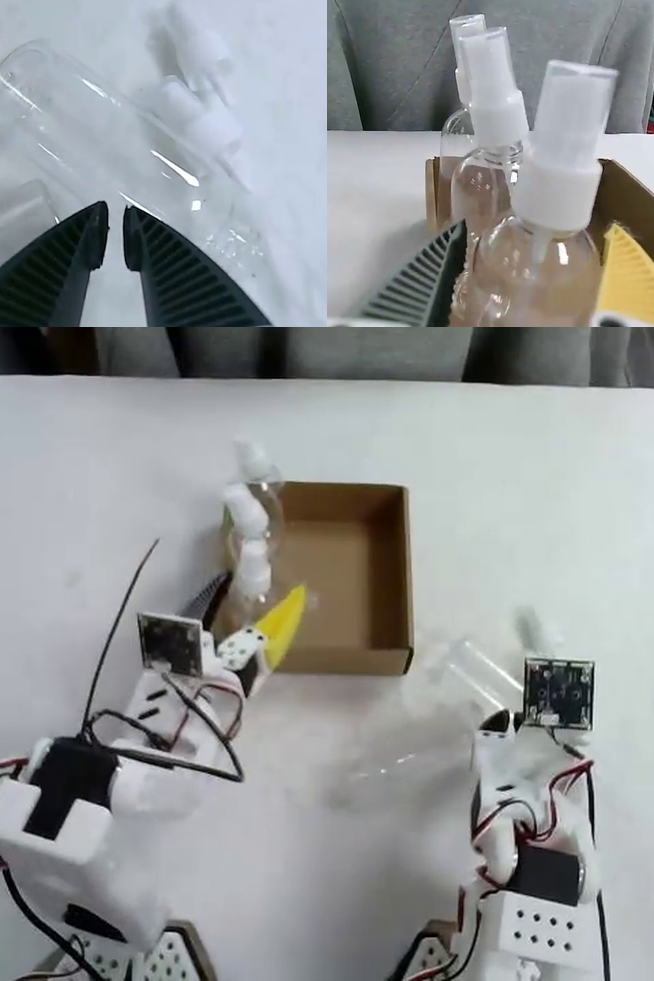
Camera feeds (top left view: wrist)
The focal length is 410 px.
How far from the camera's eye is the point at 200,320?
88mm

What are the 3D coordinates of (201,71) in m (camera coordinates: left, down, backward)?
(-0.018, -0.043, -0.196)

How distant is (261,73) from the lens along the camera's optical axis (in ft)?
0.69

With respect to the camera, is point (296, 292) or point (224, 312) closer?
point (224, 312)

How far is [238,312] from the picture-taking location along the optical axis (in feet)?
0.30

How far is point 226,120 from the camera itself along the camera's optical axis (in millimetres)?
195

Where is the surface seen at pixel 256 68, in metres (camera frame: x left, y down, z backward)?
(-0.046, -0.047, -0.211)

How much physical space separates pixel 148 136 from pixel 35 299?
10.6 centimetres

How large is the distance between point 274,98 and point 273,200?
0.05 metres

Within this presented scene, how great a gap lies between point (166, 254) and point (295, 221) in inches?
3.53

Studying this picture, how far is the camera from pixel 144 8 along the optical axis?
8.43 inches

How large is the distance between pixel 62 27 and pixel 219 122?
89 mm

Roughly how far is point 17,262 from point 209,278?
48 millimetres

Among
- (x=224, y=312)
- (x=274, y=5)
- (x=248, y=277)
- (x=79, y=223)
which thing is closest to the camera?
(x=224, y=312)

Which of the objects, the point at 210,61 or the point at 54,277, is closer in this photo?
the point at 54,277

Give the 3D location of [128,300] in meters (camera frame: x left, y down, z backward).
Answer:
(0.013, 0.052, -0.157)

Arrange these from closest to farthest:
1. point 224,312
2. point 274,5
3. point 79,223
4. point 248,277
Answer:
point 224,312 < point 79,223 < point 248,277 < point 274,5

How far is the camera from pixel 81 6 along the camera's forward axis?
0.21 metres

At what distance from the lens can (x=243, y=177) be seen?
18.6 centimetres

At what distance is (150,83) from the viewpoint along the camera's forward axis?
7.78 inches

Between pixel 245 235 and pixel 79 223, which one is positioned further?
pixel 245 235

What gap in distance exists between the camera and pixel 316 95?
0.21 m

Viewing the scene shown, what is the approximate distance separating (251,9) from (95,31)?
0.277 ft
